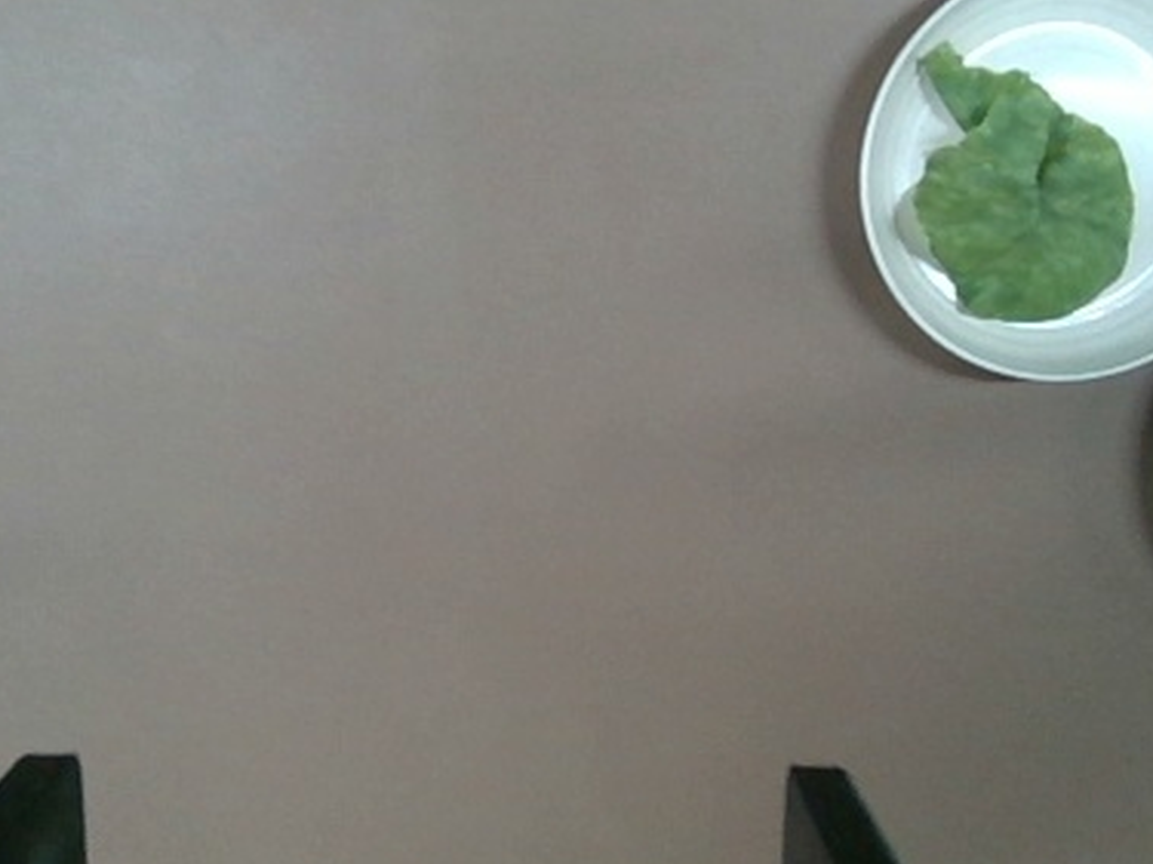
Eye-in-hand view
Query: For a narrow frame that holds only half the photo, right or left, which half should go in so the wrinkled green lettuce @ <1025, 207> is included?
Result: right
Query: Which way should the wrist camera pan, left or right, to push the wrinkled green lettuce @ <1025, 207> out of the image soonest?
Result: left
